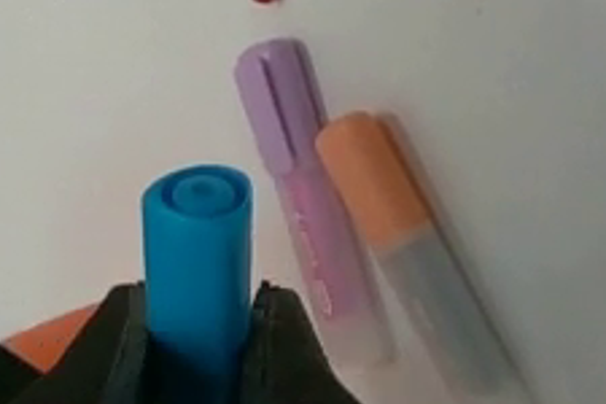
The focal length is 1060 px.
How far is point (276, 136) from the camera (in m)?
0.36
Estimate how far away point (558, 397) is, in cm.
32.6
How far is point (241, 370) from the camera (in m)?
0.12
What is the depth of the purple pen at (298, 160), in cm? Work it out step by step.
True size ~ 11.9 cm
Edge pixels: (264, 42), (357, 365)
Size in pixels = sqrt((357 - 264)**2 + (365 - 42)**2) = 336 px
Depth = focal length * true size / size in pixels = 1060 * 11.9 / 336 = 37.5 cm
